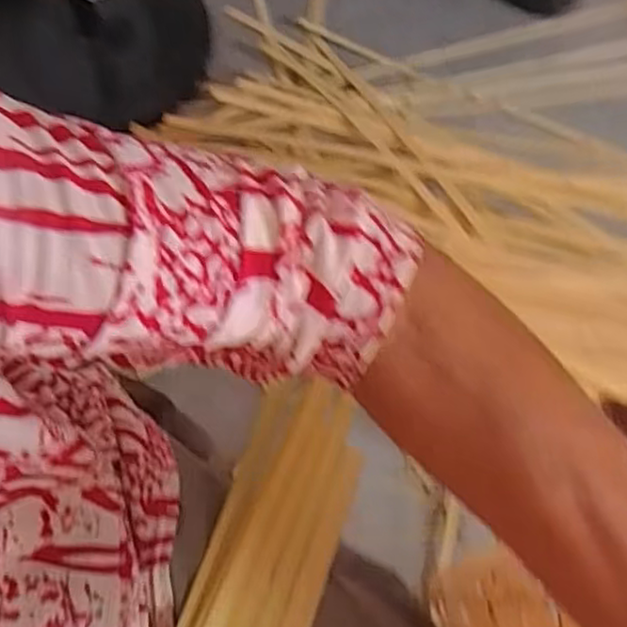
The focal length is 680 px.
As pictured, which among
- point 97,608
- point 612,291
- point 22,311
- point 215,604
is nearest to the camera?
point 22,311

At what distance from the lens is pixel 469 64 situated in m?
1.097

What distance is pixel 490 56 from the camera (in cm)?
110.2

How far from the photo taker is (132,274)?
20.5cm

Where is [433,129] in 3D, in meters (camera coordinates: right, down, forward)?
(0.185, -0.287, 1.063)

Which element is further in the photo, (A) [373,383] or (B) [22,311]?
(A) [373,383]

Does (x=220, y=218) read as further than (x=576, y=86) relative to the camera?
No

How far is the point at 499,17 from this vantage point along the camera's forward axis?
1.182m

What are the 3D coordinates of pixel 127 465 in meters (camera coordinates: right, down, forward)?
(-0.118, 0.096, 0.427)

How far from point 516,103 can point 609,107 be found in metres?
0.145

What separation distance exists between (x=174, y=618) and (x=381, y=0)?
111.2 centimetres

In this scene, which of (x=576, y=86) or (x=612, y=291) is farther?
(x=576, y=86)

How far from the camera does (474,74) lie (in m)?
1.096

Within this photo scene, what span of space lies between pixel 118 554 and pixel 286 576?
108mm

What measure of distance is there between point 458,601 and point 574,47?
958mm

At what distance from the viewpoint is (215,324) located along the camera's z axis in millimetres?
230

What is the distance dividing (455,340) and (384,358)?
2.5 cm

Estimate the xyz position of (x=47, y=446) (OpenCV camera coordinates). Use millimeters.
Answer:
(-114, 57, 286)

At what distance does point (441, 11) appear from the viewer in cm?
119.0

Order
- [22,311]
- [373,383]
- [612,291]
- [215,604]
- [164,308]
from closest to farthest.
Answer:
[22,311] < [164,308] < [373,383] < [215,604] < [612,291]

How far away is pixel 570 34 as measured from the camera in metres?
1.114

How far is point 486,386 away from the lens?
23.2 centimetres

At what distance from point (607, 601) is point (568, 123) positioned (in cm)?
97.0
